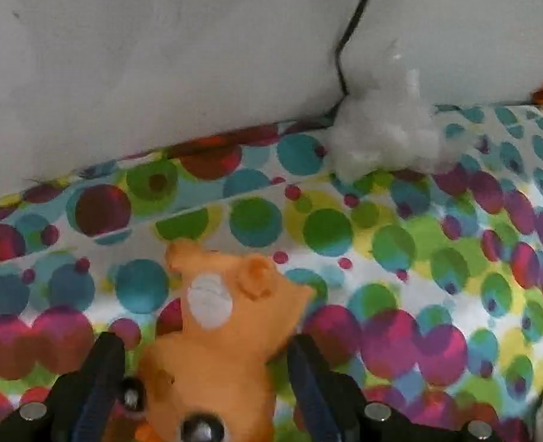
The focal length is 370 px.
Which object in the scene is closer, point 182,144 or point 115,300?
point 115,300

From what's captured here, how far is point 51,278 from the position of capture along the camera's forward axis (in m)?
0.14

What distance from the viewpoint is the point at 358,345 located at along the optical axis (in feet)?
0.49

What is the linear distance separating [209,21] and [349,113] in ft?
0.26

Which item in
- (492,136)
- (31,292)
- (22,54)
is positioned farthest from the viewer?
(492,136)

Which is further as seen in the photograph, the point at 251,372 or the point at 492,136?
the point at 492,136

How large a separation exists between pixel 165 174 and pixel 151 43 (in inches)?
2.65

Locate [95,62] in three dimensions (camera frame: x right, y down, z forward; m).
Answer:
(-0.061, -0.059, 0.113)

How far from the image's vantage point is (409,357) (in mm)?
149

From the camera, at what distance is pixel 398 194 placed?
18.1cm

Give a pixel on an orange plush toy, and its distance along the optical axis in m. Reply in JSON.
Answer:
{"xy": [217, 355], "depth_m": 0.103}

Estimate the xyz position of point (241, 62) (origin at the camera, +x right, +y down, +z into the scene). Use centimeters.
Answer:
(-1.0, -6.4, 13.9)

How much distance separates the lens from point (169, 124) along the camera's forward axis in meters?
0.16

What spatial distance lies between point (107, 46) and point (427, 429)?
0.496ft

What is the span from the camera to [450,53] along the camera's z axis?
16.5 centimetres

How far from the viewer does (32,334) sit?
5.19 inches

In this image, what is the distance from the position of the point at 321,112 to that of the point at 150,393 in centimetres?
15.5

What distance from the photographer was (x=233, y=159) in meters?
0.17
